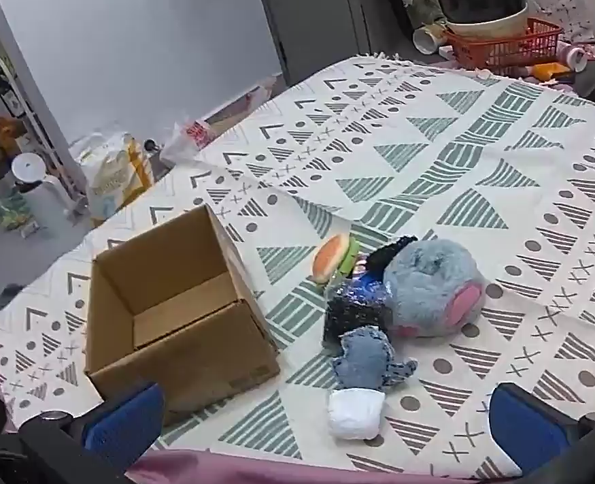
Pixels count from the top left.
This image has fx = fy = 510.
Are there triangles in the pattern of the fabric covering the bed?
Yes, the fabric has triangles in its pattern.
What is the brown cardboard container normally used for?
Storing or shipping things
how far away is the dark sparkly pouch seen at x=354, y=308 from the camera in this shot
42.8 cm
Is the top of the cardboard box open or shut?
The top of the cardboard box is open.
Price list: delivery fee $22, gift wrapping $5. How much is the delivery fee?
The delivery fee is $22.
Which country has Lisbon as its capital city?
Portugal
